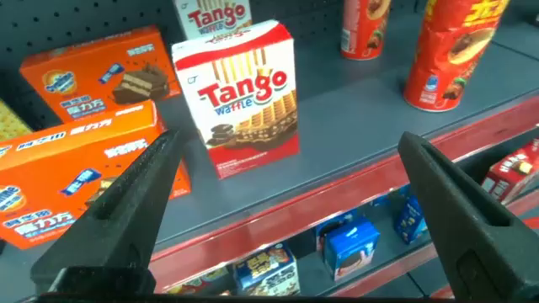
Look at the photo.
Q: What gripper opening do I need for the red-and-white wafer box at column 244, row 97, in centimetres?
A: 9.9 centimetres
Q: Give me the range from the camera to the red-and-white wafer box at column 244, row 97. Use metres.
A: 0.246 metres
